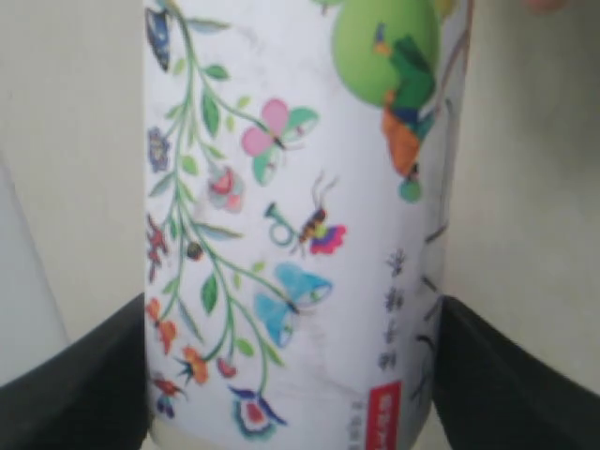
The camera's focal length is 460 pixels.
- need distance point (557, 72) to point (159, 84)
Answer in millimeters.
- approx 168 mm
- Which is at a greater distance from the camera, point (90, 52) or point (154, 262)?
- Point (90, 52) is further away.
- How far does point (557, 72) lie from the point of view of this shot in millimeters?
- Estimated at 186 mm.
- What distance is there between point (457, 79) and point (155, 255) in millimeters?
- Looks like 63 mm.
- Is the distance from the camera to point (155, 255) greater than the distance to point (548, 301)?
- No.
